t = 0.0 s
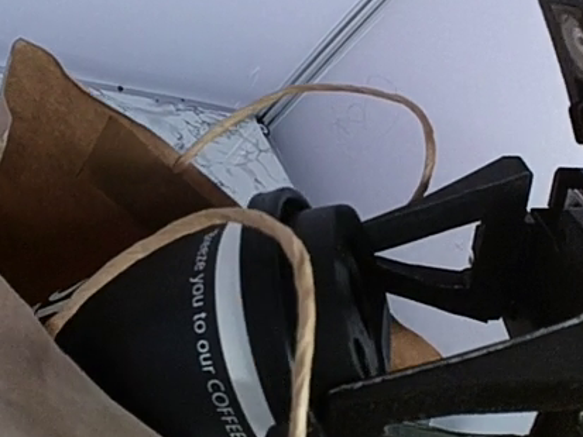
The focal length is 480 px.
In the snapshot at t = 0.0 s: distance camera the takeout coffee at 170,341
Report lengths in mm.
120
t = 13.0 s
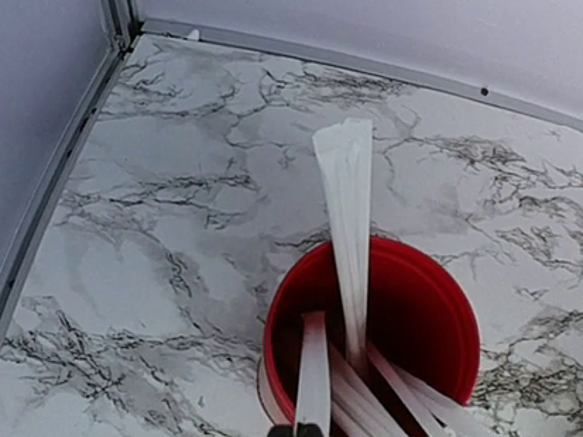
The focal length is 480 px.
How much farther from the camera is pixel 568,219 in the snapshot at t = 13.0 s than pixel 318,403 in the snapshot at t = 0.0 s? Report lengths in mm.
321
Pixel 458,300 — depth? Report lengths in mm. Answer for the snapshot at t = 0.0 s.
182
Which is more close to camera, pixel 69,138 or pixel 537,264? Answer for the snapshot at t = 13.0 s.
pixel 537,264
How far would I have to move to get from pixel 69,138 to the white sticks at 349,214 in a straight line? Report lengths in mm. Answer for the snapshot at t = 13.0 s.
387
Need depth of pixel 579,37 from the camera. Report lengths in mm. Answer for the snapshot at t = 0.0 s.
87
